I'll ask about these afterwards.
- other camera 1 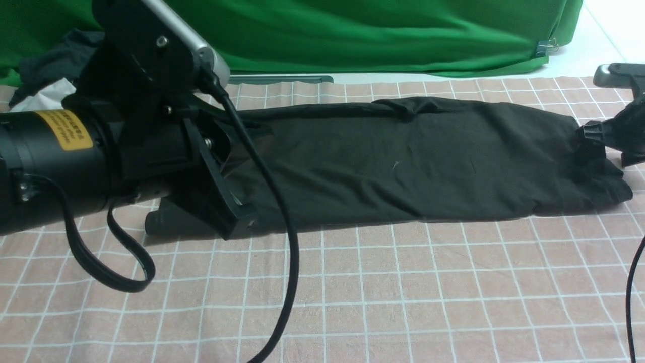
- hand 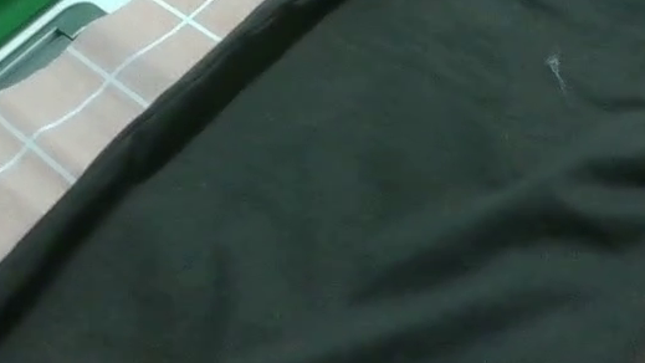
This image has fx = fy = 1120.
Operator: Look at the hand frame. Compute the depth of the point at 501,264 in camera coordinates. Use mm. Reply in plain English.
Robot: I'd estimate 434 mm.
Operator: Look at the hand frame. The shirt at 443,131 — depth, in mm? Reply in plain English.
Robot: Roughly 477 mm from the viewpoint.
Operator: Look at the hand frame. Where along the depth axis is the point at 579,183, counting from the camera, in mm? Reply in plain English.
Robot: Close to 445 mm.
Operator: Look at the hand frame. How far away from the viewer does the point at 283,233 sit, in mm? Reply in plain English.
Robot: Roughly 469 mm.
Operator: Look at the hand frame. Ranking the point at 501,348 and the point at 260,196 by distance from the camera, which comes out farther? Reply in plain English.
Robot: The point at 260,196 is the farther one.
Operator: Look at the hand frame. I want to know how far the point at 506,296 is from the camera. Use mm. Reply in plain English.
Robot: Estimated at 426 mm.
